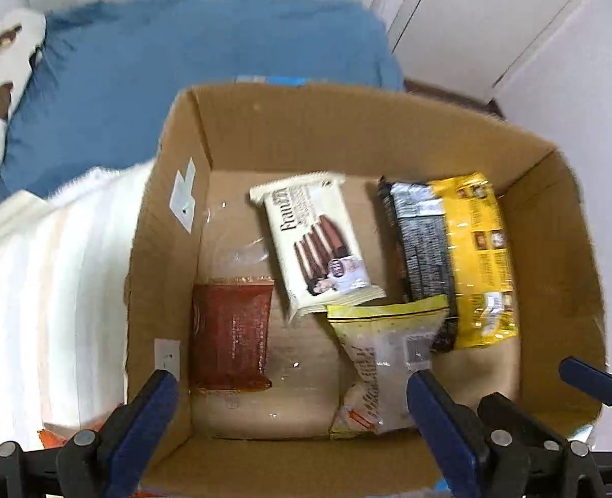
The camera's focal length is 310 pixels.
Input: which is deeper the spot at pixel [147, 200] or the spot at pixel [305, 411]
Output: the spot at pixel [305, 411]
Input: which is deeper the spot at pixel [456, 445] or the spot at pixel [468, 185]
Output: the spot at pixel [468, 185]
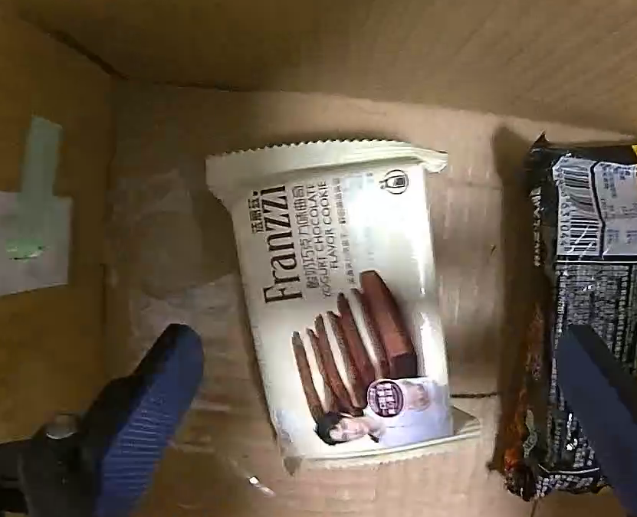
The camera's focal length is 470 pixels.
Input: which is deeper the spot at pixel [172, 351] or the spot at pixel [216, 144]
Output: the spot at pixel [216, 144]
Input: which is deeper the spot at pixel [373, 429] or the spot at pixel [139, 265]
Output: the spot at pixel [139, 265]
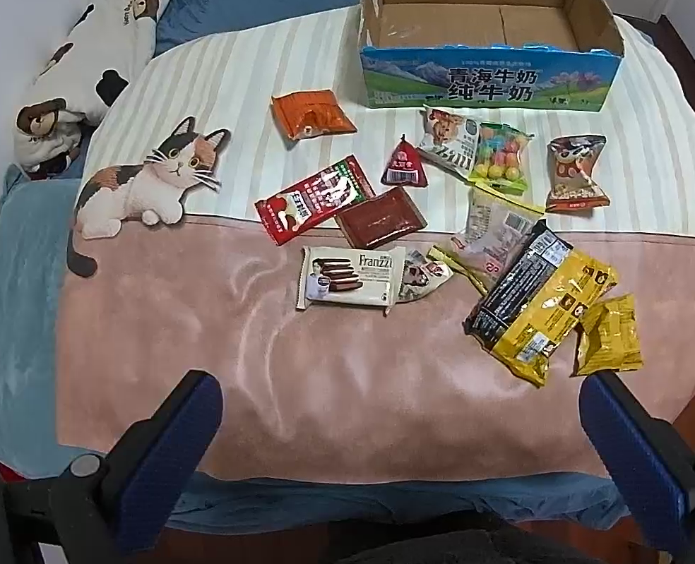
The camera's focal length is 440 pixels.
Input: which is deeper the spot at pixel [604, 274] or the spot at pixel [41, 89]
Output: the spot at pixel [41, 89]
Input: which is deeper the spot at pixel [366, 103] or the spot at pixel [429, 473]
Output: the spot at pixel [366, 103]
